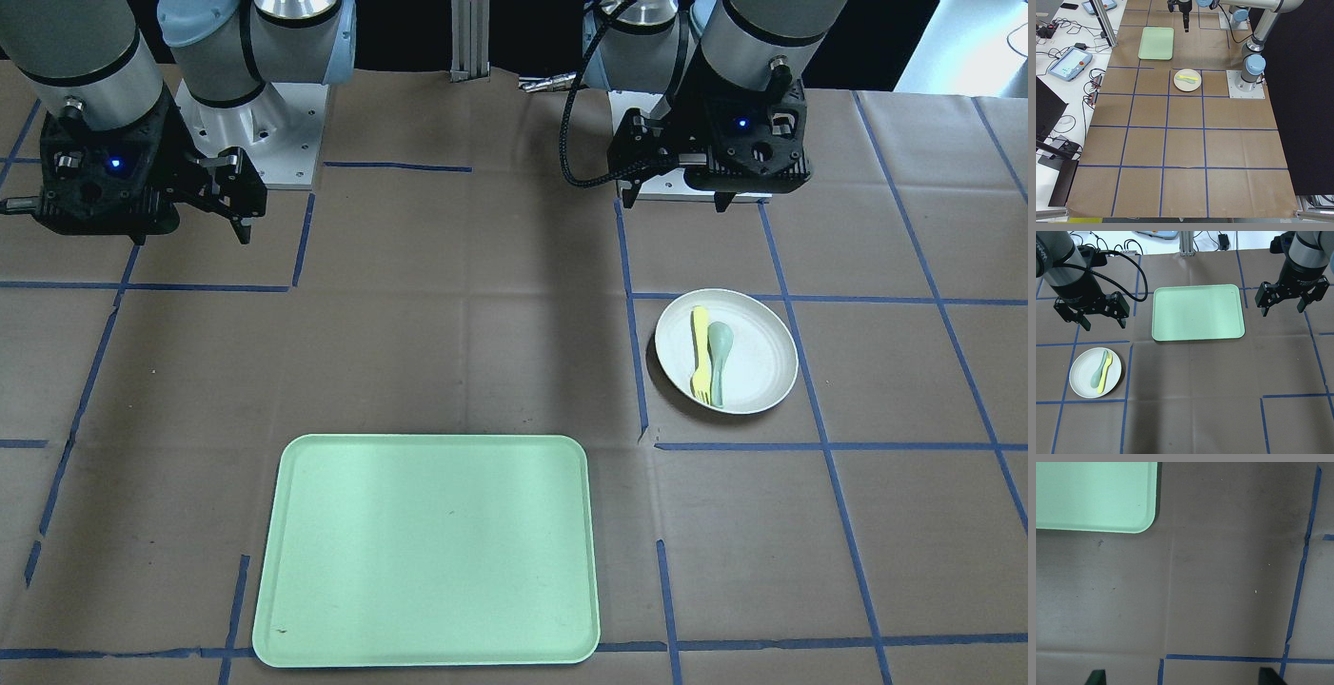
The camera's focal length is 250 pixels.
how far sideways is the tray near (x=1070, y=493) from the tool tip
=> left 161 millimeters
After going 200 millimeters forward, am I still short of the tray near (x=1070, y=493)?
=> yes
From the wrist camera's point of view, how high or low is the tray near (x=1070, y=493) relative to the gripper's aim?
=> up 178 millimeters
